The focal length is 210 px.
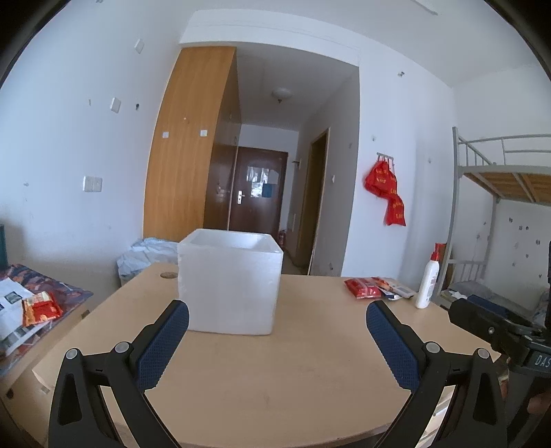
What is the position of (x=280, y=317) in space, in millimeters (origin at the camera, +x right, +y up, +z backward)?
(8, -167, -436)

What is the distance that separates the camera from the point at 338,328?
408 mm

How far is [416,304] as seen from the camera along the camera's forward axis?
0.510 m

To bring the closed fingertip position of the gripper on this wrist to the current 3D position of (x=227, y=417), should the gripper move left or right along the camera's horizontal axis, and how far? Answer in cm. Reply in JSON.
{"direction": "left", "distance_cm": 5.7}

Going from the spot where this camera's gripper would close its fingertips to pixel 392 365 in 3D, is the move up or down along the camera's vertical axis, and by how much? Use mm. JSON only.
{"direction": "down", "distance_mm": 21}

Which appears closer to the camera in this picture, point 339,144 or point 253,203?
point 339,144

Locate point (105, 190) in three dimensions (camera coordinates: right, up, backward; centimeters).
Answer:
(-109.0, 31.7, -99.2)

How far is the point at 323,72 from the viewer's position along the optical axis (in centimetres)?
178.1

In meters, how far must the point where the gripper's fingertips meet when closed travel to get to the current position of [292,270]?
3.093

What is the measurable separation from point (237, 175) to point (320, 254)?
253.2 cm

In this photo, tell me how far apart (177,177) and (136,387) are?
1.855 meters

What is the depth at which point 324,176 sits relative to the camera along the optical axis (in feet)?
8.157

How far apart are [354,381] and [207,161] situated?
1.775 metres

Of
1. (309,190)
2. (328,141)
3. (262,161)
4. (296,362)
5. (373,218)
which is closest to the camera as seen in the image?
(296,362)

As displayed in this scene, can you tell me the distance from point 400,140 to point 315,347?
216.4 centimetres

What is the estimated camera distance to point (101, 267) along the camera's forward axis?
1017 mm

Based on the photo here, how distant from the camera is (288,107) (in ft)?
9.522

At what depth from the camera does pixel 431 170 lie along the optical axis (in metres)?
1.821

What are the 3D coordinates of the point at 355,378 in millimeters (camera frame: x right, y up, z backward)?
(120, -211, -258)

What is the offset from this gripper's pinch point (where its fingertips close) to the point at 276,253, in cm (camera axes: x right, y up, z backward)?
(-0.1, 1.3, -20.4)

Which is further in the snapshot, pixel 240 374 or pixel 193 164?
pixel 193 164

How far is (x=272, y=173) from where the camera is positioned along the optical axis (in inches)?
162.59

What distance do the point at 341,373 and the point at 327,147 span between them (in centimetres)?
259.7

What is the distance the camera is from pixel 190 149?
1584mm

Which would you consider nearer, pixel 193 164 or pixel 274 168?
pixel 193 164

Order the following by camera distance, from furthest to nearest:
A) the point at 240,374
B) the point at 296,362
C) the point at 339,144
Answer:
the point at 339,144
the point at 296,362
the point at 240,374

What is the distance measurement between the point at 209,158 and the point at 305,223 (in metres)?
1.924
